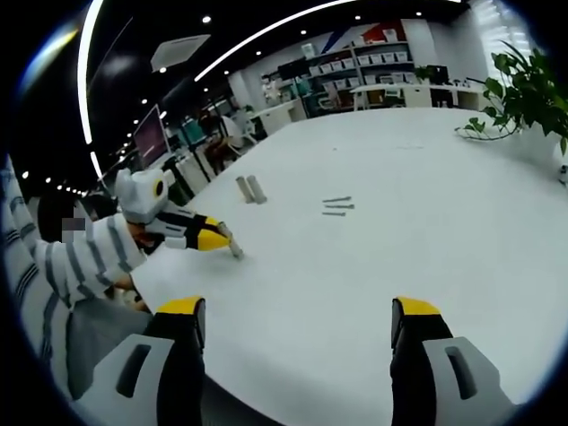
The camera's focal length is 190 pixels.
- Tell me if the surface at x=404, y=334 is beyond 0.03 m from the camera.
= Yes.
- Tell me if the surface at x=152, y=203 is beyond 0.12 m from the camera.
= Yes.
- Tell me if the surface at x=375, y=317 is beyond 0.08 m from the camera.
= Yes.
